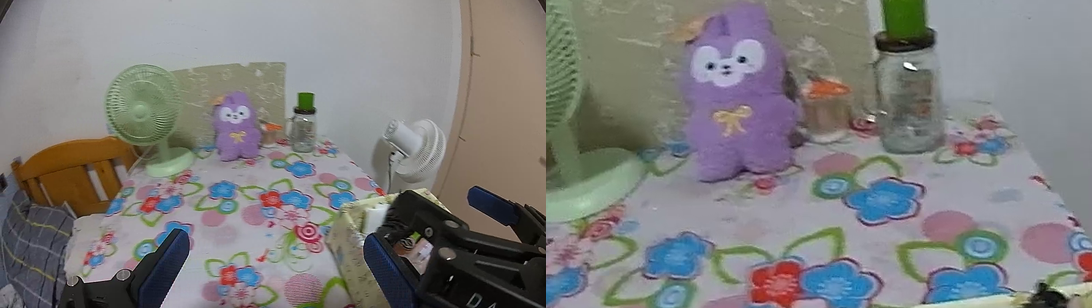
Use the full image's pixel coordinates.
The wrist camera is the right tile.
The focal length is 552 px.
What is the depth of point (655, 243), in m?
0.549
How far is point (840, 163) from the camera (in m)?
0.658
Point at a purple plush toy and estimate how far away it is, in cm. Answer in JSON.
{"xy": [735, 91], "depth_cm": 63.4}
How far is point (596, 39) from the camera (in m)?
0.690
